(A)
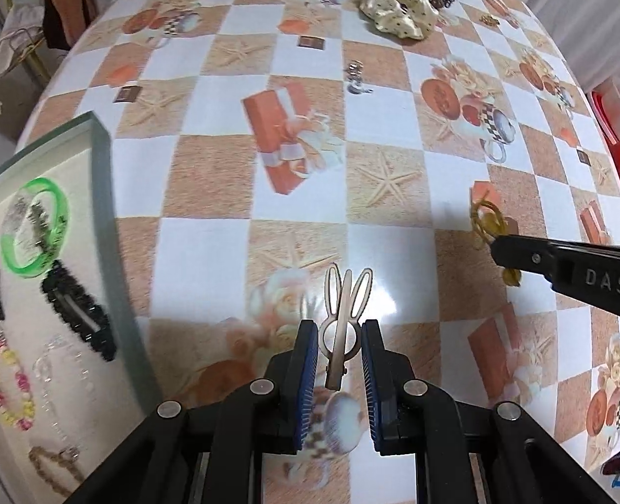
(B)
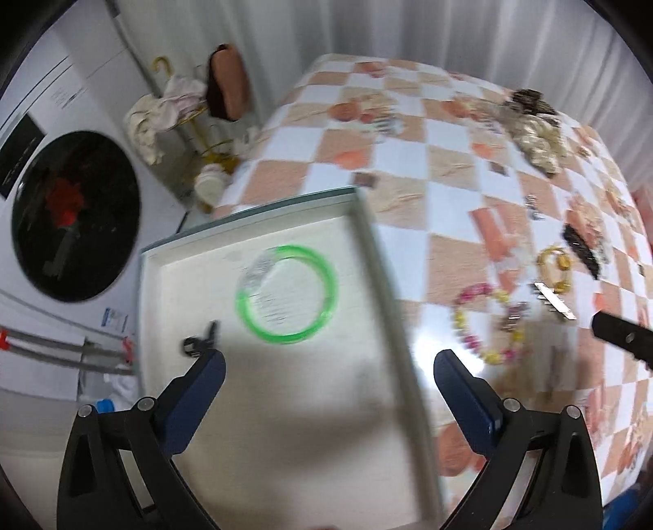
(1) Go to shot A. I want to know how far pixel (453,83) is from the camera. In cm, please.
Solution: ~25.2 cm.
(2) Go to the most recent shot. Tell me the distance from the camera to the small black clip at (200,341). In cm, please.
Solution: ~17.6 cm.
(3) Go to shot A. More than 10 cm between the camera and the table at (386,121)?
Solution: Yes.
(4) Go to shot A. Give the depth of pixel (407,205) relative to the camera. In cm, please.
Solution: ~21.0 cm.
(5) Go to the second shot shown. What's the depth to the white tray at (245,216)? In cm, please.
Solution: ~19.7 cm.
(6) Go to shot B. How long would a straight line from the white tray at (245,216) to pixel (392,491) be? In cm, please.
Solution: ~25.3 cm.
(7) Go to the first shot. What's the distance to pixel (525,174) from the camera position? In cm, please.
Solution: ~23.2 cm.
